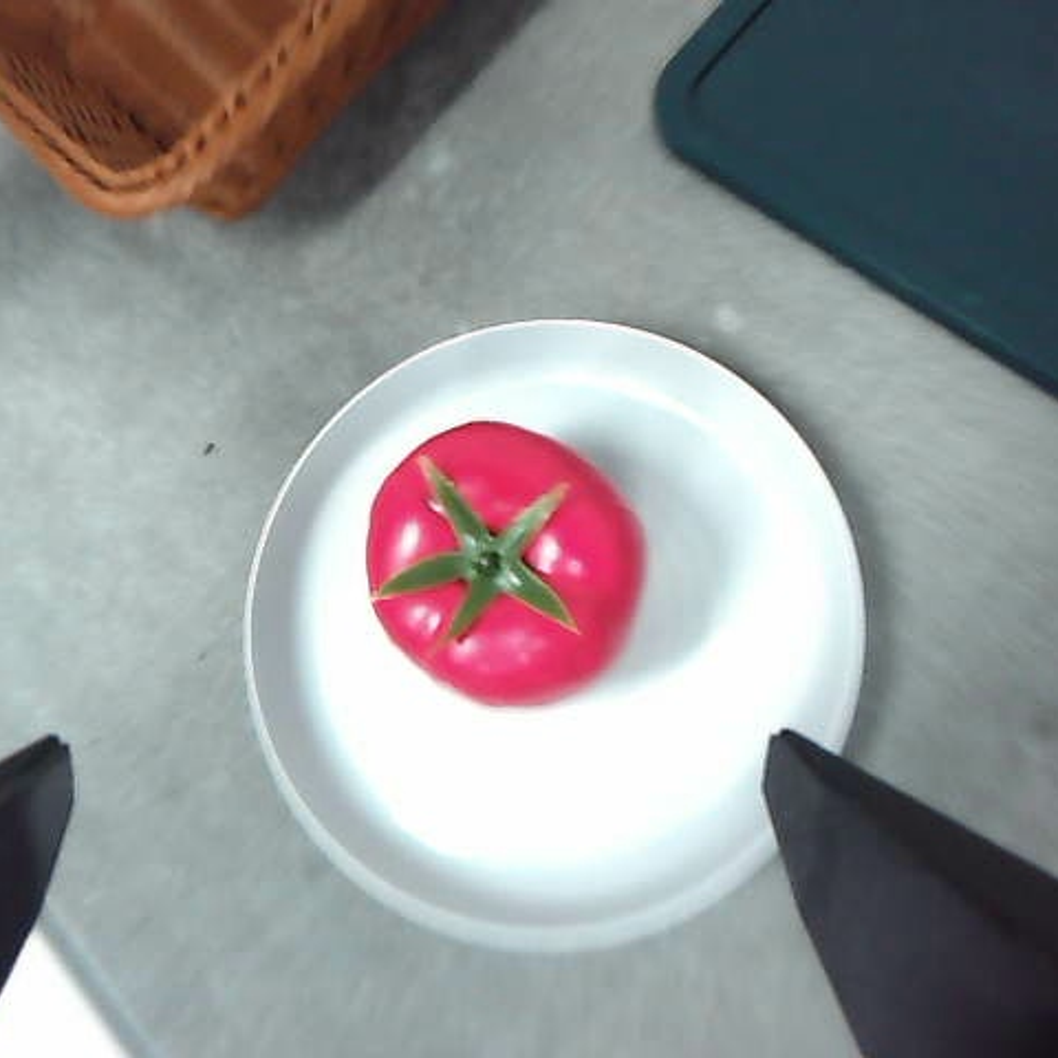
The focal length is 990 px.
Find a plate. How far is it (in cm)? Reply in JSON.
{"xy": [688, 794], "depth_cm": 28.3}
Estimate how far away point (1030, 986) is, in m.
0.077
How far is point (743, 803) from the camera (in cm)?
27.5
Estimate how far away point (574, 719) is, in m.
0.300
